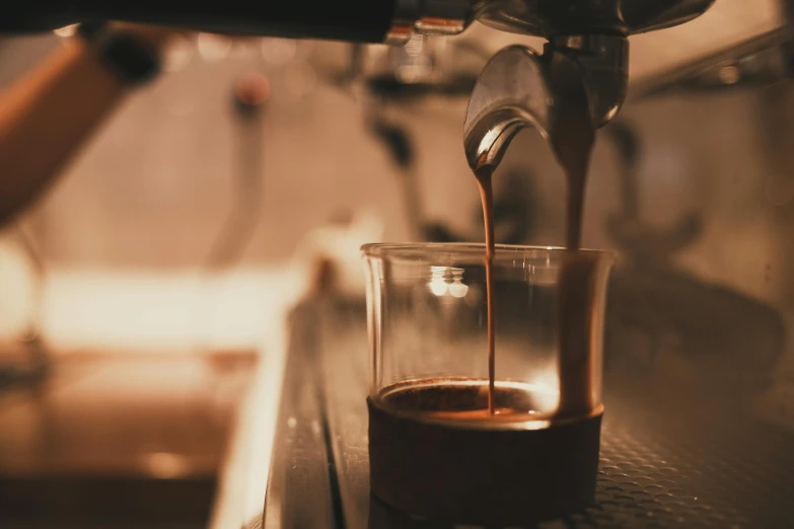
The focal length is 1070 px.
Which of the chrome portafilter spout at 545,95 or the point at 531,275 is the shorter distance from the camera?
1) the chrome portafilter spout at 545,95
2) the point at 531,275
1
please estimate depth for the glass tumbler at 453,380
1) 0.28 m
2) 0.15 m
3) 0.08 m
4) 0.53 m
1
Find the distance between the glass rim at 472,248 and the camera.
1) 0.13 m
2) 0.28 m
2
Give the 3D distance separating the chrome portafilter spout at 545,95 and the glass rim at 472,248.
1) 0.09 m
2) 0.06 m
2
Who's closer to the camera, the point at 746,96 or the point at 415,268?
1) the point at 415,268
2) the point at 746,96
1
